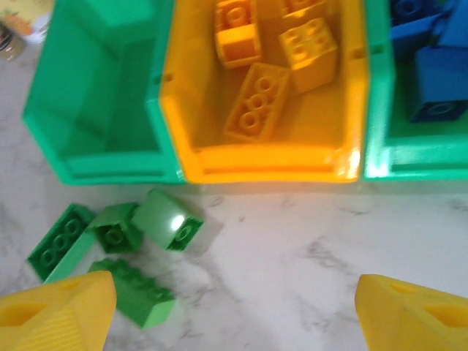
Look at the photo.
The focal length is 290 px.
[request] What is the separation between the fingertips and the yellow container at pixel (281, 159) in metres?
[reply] 0.109
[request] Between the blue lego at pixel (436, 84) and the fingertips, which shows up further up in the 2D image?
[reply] the blue lego at pixel (436, 84)
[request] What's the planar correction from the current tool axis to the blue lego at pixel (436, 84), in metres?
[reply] 0.125 right / 0.050 up
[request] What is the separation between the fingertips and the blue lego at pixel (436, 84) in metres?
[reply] 0.179
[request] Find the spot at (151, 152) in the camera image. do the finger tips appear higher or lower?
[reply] lower
